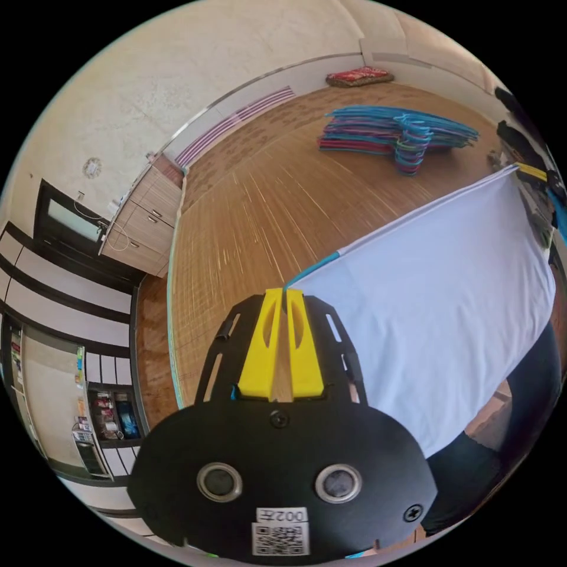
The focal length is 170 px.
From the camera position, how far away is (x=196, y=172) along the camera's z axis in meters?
1.12

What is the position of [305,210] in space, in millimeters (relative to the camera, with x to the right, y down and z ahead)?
(52, -221, 442)

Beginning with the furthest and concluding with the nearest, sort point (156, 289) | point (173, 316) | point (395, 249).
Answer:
point (156, 289) > point (173, 316) > point (395, 249)

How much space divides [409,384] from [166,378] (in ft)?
7.02

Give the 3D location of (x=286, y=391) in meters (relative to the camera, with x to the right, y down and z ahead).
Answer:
(-0.001, 0.208, 0.302)

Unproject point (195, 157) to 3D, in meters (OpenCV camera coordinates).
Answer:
(-0.956, -1.370, 1.276)

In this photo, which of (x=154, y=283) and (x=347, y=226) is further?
(x=154, y=283)

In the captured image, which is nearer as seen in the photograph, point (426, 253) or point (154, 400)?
point (426, 253)

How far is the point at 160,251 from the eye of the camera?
1.61 m

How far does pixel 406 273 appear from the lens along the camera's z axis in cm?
26.7

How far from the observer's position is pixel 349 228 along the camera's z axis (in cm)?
36.5

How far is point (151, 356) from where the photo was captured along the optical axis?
1686 millimetres

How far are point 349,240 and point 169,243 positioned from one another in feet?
6.41

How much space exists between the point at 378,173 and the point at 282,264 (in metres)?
0.40

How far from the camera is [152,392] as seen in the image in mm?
1496

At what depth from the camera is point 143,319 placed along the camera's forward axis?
6.755 ft

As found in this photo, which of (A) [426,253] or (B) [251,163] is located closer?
(A) [426,253]

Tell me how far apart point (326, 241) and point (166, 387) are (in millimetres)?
2137

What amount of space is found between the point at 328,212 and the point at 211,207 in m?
0.60

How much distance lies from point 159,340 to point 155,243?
1.17m

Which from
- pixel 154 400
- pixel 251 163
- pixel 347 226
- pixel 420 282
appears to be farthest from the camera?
pixel 154 400

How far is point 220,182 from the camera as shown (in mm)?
780

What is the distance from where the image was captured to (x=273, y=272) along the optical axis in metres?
0.42
